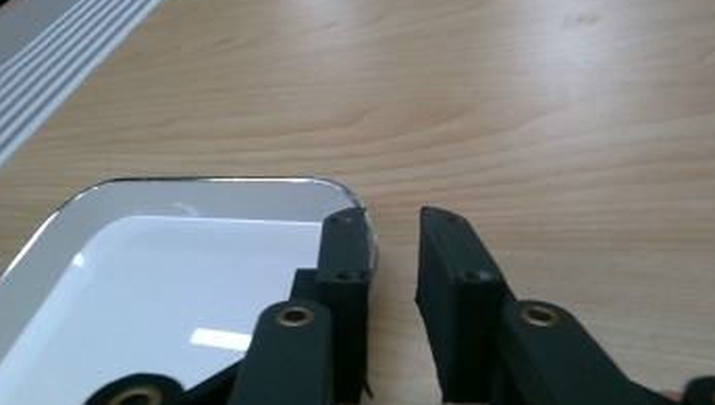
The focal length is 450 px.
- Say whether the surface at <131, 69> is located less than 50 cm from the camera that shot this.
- Yes.
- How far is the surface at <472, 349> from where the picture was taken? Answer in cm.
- 7.8 cm.
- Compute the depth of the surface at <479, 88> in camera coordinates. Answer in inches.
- 8.9 in.
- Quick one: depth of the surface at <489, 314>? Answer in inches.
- 3.0 in.
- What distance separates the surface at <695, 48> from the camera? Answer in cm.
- 20.2 cm.
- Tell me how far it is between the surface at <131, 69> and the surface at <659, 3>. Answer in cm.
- 35.4 cm.
